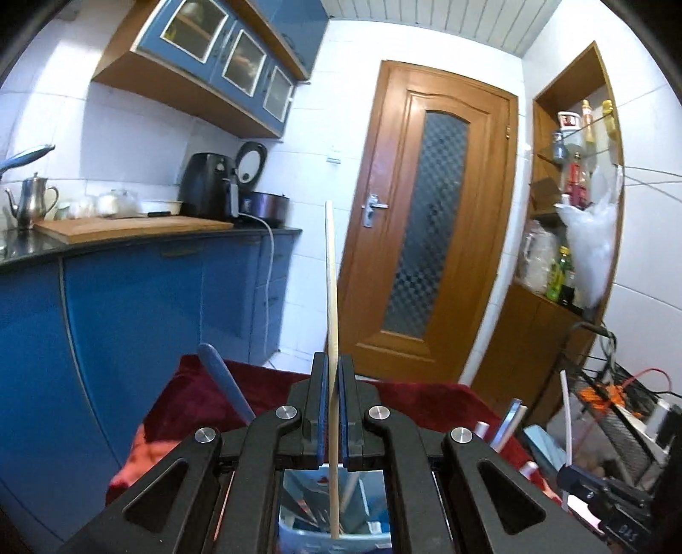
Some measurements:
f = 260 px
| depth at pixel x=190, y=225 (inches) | 25 |
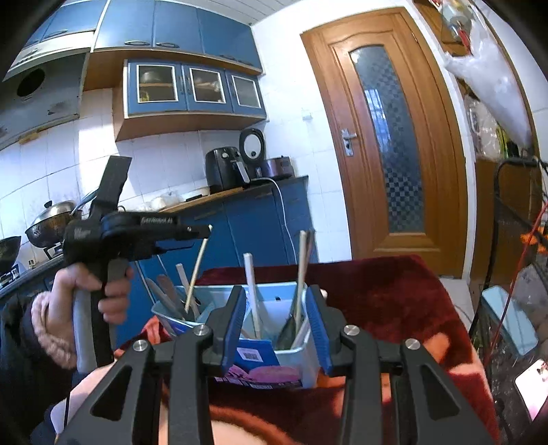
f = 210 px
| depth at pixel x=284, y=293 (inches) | 8 |
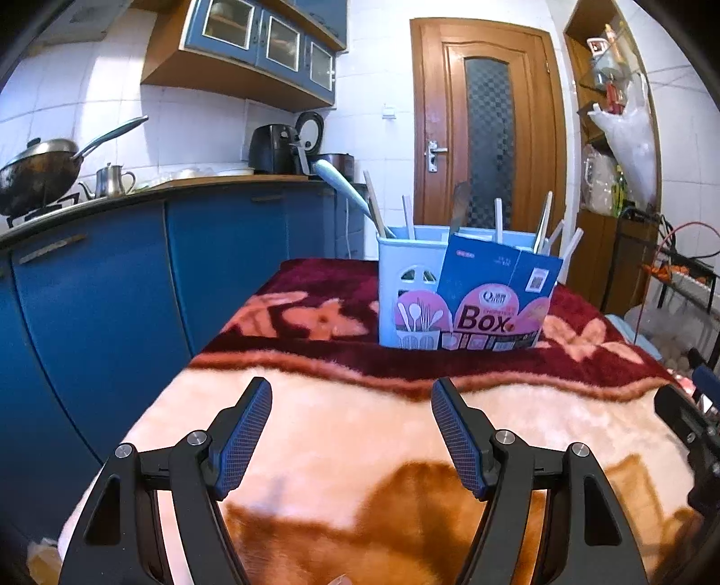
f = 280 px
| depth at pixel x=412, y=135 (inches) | 51 |
